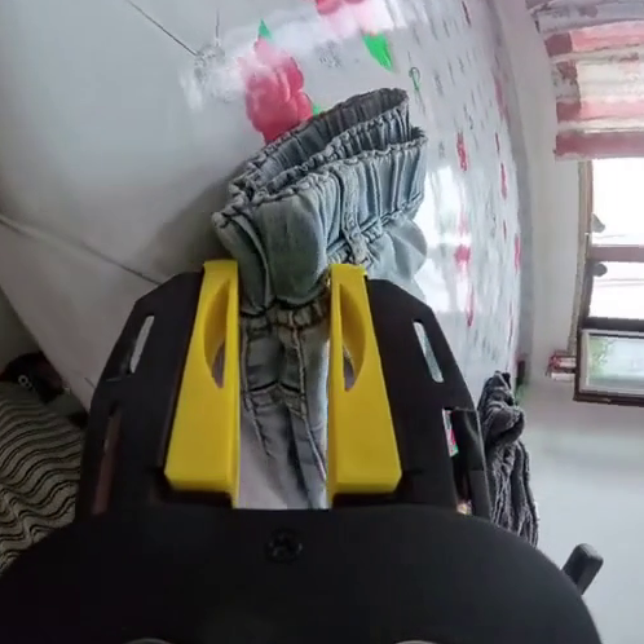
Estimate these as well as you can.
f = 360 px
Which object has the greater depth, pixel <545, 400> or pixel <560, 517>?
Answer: Pixel <545, 400>
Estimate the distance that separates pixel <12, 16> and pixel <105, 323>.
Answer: 132 mm
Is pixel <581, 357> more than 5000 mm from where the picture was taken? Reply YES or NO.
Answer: NO
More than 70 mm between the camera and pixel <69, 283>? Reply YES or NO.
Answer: YES
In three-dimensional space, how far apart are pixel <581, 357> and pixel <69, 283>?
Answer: 2662 mm
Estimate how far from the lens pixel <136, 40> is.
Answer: 110 mm
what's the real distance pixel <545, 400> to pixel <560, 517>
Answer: 988 mm
